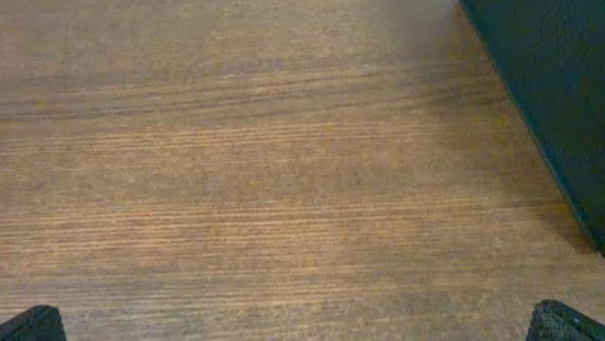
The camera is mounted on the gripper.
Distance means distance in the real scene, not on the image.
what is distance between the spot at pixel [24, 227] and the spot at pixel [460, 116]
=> Roughly 22.6 centimetres.
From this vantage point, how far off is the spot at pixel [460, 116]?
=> It's roughly 26.1 centimetres from the lens.
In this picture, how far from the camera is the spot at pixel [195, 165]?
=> Estimated at 24.9 centimetres.
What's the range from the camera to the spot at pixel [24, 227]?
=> Roughly 23.3 centimetres.
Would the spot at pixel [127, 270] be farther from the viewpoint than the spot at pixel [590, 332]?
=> yes
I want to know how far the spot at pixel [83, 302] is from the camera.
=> That's 21.3 centimetres.
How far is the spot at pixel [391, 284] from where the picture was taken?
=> Roughly 21.4 centimetres from the viewpoint.
